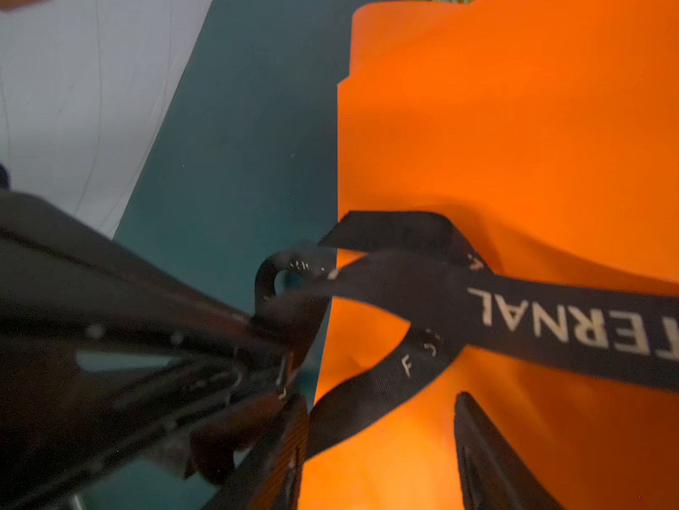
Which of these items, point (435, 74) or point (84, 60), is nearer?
point (435, 74)

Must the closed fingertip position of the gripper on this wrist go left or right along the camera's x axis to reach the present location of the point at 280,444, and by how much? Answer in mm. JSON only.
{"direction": "left", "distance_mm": 24}

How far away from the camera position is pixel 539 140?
11.5 cm

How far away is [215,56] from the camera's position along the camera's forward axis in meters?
0.48

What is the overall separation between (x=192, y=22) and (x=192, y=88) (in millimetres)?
137

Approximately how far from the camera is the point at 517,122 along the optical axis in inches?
4.79

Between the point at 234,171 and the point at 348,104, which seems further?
the point at 234,171

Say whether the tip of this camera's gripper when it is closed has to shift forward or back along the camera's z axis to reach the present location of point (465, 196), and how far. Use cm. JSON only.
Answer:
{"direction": "forward", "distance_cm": 4.0}

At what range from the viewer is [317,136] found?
11.04 inches

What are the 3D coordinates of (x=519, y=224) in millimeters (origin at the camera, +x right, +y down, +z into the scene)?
(79, -13, 116)

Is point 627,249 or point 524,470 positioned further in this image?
point 627,249

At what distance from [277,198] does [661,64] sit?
0.27 metres

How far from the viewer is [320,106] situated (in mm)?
290

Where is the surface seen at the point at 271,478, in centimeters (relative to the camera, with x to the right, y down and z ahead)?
(-1.5, 4.7, 6.7)

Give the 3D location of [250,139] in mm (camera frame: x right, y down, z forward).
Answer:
(-103, -129, 349)

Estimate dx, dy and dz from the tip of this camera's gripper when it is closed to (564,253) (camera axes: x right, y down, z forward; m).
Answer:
(0.080, -0.049, 0.010)

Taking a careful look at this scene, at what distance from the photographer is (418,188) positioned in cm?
15.3

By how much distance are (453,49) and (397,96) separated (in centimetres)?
3.8

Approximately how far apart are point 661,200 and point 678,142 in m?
0.02

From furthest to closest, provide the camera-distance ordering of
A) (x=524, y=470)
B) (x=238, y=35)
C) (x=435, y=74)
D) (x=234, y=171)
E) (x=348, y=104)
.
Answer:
(x=238, y=35)
(x=234, y=171)
(x=348, y=104)
(x=435, y=74)
(x=524, y=470)

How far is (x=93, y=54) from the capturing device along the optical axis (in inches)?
18.02

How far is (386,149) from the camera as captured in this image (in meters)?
0.17

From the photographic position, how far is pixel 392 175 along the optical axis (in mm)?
167

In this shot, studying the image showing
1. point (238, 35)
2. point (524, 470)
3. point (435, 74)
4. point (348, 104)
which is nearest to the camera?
point (524, 470)

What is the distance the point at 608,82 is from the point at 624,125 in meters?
0.02

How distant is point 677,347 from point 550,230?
2.03 inches

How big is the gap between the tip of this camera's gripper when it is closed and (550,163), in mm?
117
